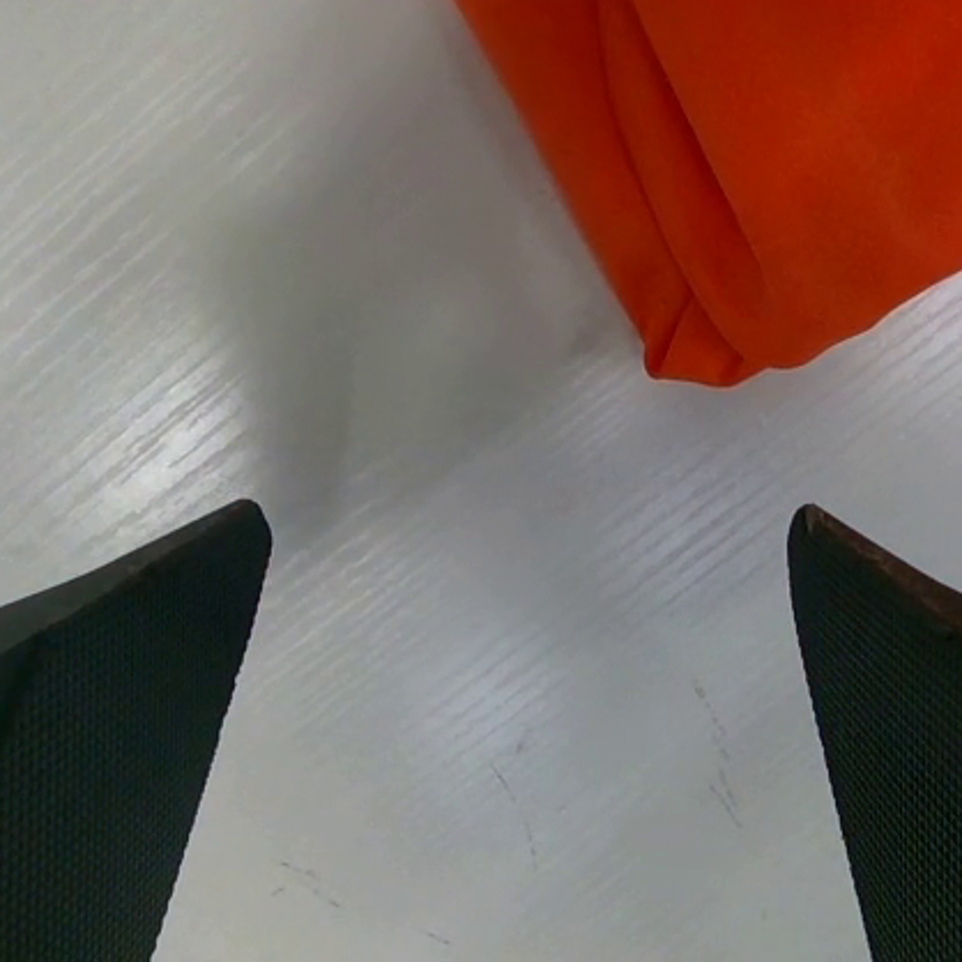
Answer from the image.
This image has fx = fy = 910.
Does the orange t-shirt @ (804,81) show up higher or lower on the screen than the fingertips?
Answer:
The orange t-shirt @ (804,81) is higher in the photo.
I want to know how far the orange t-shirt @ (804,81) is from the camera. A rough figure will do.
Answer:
Estimated at 6 inches.
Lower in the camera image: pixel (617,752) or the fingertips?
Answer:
In the camera image, pixel (617,752) appears lower than the fingertips.
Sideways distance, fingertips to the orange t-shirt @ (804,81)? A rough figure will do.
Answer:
Approximately 2 inches right.
